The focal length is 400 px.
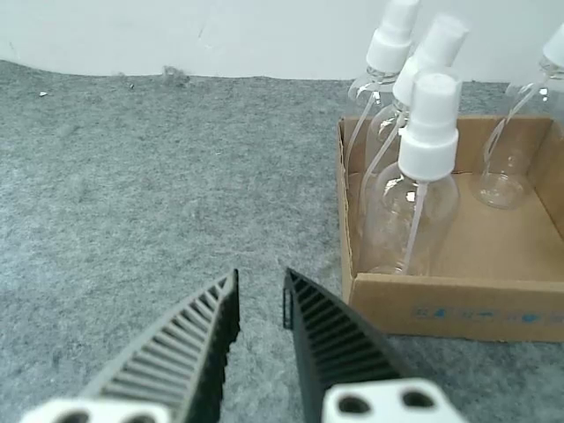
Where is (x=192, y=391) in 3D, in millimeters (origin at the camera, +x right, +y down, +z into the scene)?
(-18, 35, 81)

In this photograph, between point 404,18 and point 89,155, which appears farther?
point 89,155

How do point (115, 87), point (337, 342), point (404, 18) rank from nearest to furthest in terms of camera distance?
point (337, 342) → point (404, 18) → point (115, 87)

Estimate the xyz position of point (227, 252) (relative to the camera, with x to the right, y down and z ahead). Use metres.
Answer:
(-0.041, 0.027, 0.298)

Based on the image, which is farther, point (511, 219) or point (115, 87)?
point (115, 87)

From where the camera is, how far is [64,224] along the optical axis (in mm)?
317

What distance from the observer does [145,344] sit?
9.3 cm

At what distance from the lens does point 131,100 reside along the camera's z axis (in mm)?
444

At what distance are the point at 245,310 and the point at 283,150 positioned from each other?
16.9 centimetres

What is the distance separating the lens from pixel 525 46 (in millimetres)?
446

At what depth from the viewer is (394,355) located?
3.50 inches

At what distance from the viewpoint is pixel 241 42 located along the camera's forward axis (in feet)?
1.542

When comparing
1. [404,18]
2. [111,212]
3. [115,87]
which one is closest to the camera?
[404,18]

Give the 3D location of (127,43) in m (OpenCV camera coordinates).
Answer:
(-0.186, -0.208, 0.482)

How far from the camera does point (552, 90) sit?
29.1 centimetres

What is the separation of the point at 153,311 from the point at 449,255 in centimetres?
21.4

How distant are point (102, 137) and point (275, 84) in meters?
0.194

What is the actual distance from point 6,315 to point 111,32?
356mm

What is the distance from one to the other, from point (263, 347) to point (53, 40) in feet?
1.532

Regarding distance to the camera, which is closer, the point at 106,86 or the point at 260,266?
the point at 260,266

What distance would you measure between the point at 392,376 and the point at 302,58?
0.447 m

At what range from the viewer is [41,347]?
25.0cm

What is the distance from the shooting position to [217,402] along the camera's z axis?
0.320ft
